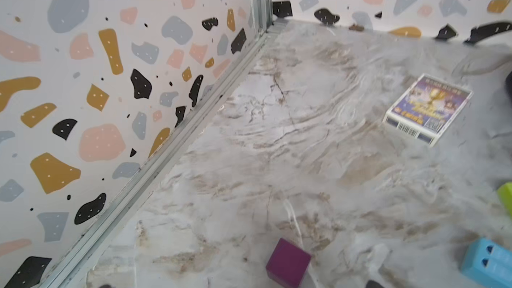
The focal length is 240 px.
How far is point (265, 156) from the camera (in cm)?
30.7
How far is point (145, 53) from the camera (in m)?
0.34
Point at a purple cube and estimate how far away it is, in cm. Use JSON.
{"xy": [289, 266], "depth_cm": 20.4}
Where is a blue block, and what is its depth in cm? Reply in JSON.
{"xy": [493, 269], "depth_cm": 19.0}
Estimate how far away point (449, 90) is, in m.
0.30
